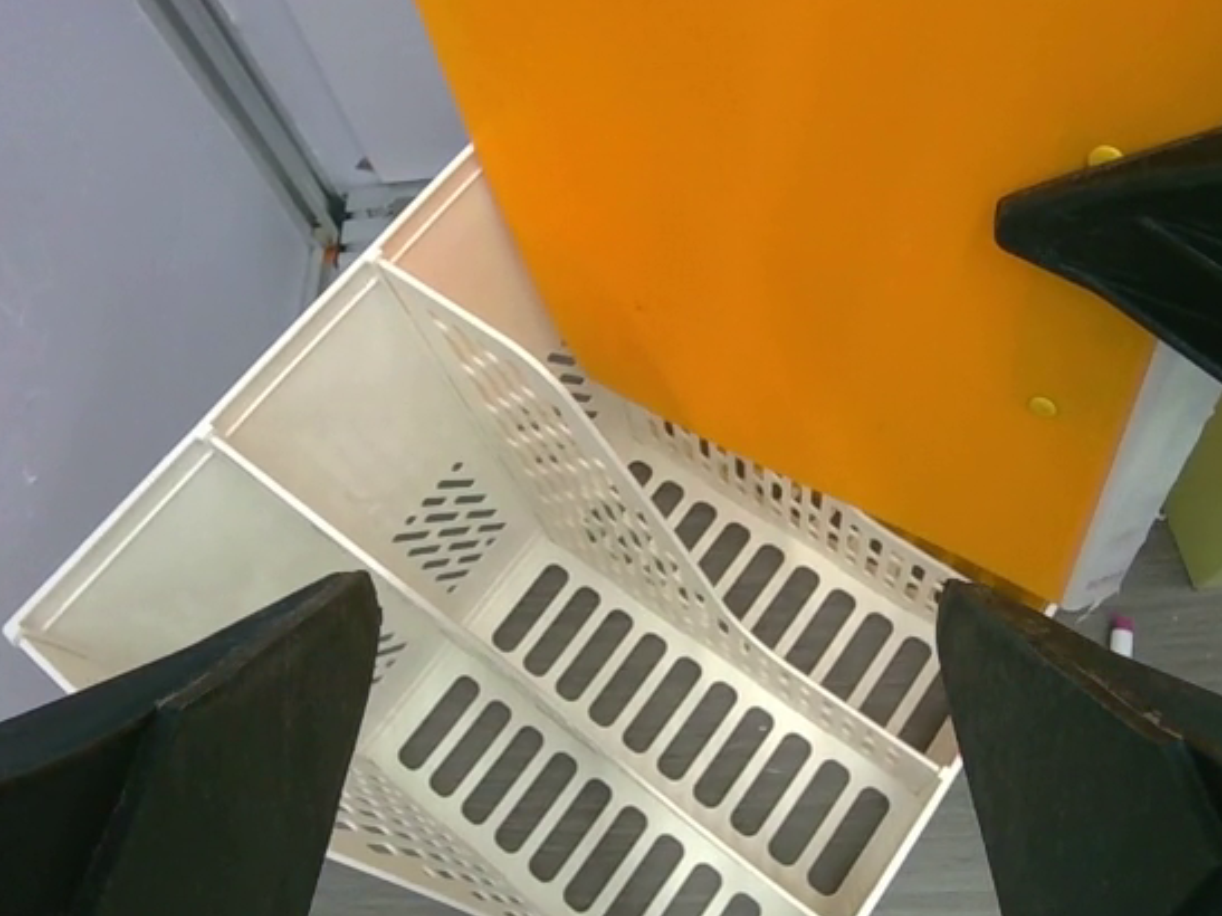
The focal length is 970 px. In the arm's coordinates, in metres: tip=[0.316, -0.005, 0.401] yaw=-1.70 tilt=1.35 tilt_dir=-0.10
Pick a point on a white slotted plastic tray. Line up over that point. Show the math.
White slotted plastic tray: pixel (653, 769)
Spot straight below the gripper: (745, 854)
Error right in the picture ≈ -0.048 m
Error up in the picture ≈ 0.043 m
Picture right, in the arm's axes = (cos(yaw), sin(yaw)) = (cos(-1.70), sin(-1.70)) = (-0.129, -0.992)
Picture up, in the arm's axes = (-sin(yaw), cos(yaw)) = (0.992, -0.129)
Move = error right × picture right + error up × picture up = -0.048 × (-0.129, -0.992) + 0.043 × (0.992, -0.129) = (0.049, 0.042) m
New position = tip + move = (0.316, -0.005) + (0.049, 0.042) = (0.365, 0.037) m
Distance to move = √(0.049² + 0.042²) = 0.065 m
Lined up before moving (within 0.02 m)? 0.065 ≥ 0.02, so no
